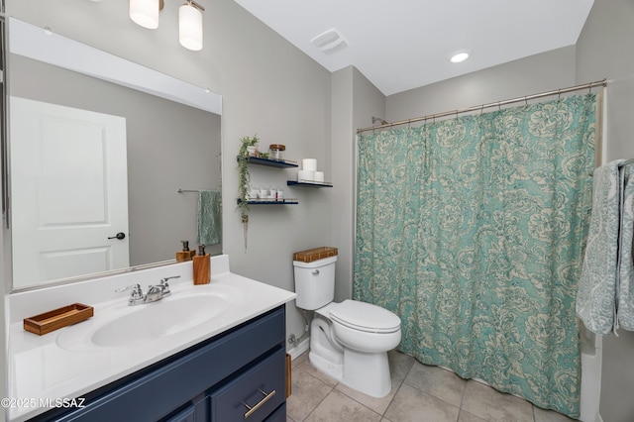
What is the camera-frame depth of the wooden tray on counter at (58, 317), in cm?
87.3
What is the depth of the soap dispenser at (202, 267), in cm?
130.5
